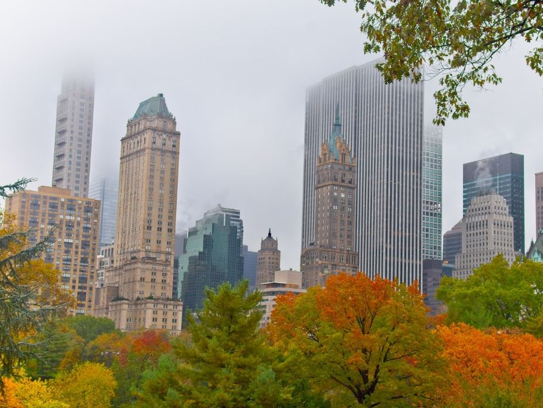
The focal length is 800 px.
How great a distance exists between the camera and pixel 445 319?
7230cm

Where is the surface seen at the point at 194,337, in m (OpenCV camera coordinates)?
(-3.94, 6.78, 40.98)

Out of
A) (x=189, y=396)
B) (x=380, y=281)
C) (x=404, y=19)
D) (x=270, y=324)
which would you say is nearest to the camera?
(x=404, y=19)

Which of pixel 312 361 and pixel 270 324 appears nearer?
pixel 312 361

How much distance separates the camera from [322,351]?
4294 centimetres

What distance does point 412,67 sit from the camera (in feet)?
56.2

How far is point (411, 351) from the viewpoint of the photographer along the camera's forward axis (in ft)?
144

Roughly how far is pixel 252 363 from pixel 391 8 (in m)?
25.4

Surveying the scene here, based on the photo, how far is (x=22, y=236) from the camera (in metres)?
24.5

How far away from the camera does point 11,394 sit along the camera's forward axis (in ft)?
135

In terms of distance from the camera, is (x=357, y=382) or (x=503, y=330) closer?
(x=357, y=382)

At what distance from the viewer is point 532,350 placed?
160 feet

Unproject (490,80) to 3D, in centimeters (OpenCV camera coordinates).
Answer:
(494, -278, 1794)

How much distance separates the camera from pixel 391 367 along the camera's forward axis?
141ft

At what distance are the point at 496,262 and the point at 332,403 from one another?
3452 cm

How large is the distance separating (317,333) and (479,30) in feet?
102

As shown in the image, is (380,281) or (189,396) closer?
(189,396)

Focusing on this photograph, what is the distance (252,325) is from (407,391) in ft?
31.0

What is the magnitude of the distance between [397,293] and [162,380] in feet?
48.4

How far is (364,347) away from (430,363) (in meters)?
4.23

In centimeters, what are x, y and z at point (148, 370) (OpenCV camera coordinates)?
(-742, 1003, 4843)

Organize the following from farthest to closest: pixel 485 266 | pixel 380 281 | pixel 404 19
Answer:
pixel 485 266, pixel 380 281, pixel 404 19

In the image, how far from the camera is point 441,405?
1618 inches
